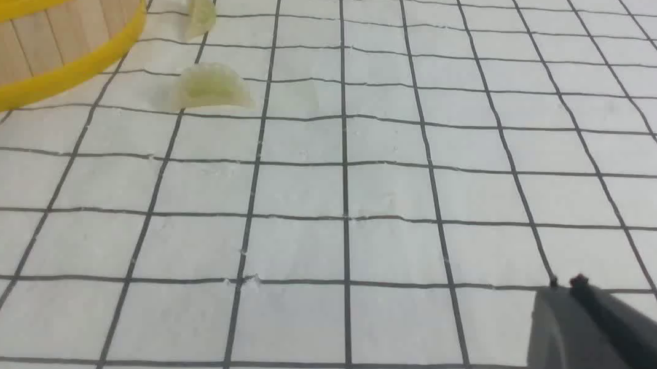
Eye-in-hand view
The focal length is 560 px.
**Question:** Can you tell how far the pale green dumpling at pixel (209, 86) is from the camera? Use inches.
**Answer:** 14.1 in.

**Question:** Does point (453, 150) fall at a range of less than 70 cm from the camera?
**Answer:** Yep.

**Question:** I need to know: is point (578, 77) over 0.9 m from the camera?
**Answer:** Nope.

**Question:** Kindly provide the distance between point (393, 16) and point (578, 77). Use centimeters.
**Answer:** 14.6 cm.

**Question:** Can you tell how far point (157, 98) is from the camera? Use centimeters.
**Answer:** 34.8 cm.

